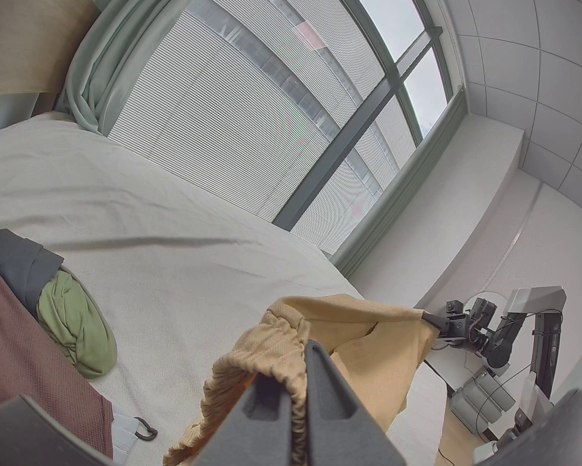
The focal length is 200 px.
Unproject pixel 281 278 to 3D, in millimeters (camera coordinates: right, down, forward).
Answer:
(-37, 168, 737)

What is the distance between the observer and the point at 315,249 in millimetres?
1644

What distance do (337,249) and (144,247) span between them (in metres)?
1.843

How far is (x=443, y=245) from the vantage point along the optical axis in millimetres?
1727

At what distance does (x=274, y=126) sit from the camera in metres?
1.196

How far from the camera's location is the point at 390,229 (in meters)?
2.138

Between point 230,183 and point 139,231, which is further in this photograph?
point 230,183

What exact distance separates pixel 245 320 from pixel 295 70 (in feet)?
4.446

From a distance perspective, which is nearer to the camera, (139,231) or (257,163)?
(139,231)

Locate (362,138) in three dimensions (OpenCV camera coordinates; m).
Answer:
(0.585, -0.776, 1.504)

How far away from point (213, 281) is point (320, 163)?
1.302 metres

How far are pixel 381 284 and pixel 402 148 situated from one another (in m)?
1.451

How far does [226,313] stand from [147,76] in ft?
3.670

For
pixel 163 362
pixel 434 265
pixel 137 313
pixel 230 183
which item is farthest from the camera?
pixel 434 265

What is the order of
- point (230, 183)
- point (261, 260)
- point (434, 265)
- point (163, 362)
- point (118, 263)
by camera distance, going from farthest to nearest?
point (434, 265)
point (230, 183)
point (261, 260)
point (118, 263)
point (163, 362)

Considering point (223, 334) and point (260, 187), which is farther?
point (260, 187)

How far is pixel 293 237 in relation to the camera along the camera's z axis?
4.968 feet

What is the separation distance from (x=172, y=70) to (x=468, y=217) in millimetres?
2625

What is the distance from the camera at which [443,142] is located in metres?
1.874

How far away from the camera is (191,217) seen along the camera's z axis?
0.667m

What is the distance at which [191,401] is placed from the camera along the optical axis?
20.4 centimetres

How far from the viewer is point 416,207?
201.3cm

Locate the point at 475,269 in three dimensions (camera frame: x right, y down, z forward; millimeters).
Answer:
(2267, 434, 1900)
